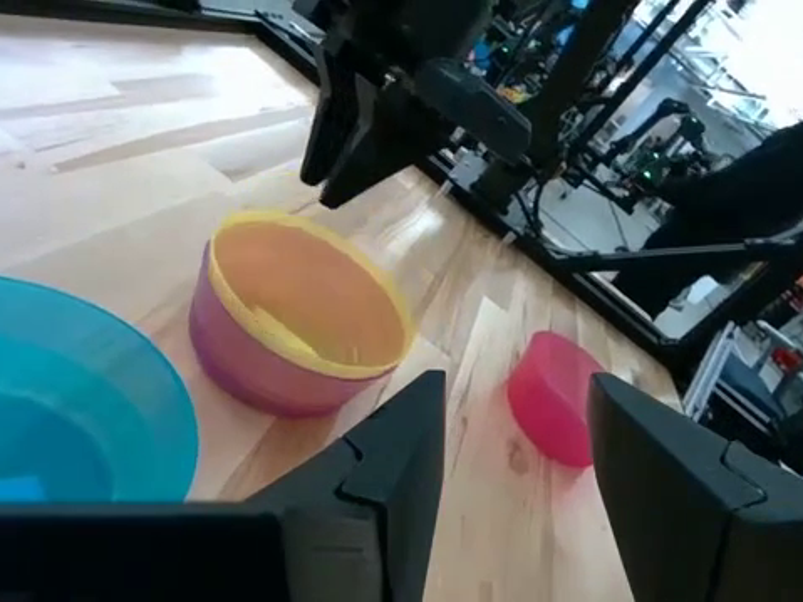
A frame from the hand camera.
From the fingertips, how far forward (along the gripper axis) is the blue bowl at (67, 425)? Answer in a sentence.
Projected onto the approach axis, the distance from the fingertips to the blue bowl at (67, 425) comes to 85mm.
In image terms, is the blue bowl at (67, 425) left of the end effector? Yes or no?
yes
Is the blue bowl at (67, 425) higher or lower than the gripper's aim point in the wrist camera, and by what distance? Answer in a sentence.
In the gripper's frame, the blue bowl at (67, 425) sits relative to its pointing line, up or down, at 61mm down.
